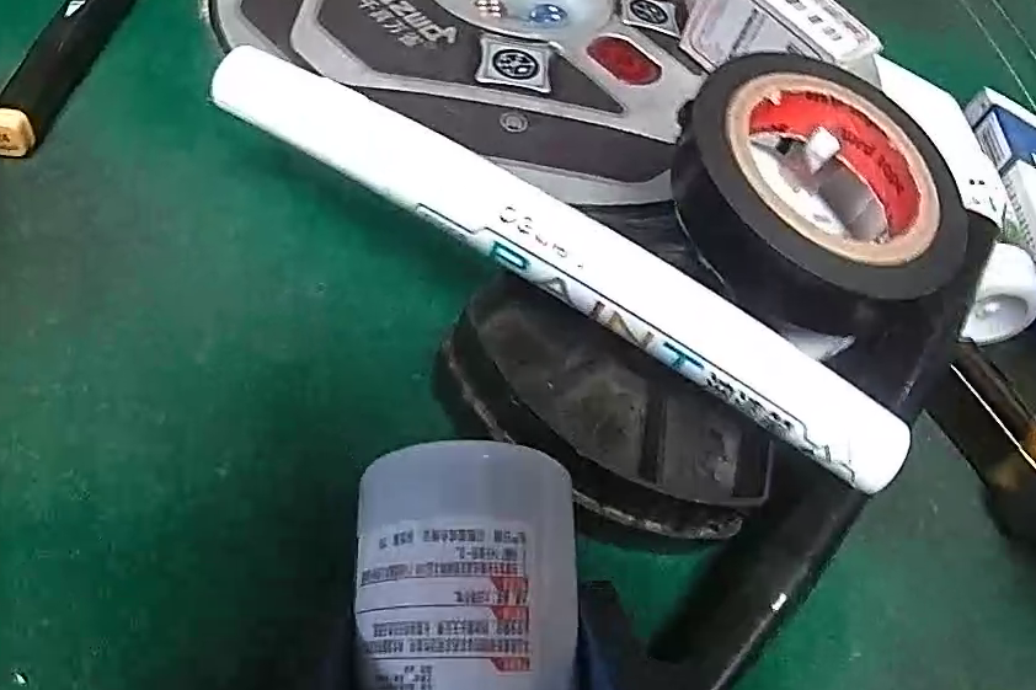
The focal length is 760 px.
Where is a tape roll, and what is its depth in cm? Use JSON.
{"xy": [818, 196], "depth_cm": 13.2}
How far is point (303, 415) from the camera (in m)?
0.143
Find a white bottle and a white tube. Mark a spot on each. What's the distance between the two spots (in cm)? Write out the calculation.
White bottle: pixel (463, 529), depth ~ 9.9 cm
White tube: pixel (599, 273), depth ~ 11.9 cm
Offset across the image ~ 4.3 cm
Depth offset = 11.9 - 9.9 = 2.0 cm
Total distance = sqrt(offset across the image**2 + depth offset**2) = sqrt(4.3**2 + 2.0**2) = 4.7 cm
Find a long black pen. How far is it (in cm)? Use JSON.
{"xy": [80, 28], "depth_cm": 16.8}
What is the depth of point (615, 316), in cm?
12.0
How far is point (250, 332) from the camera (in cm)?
14.9
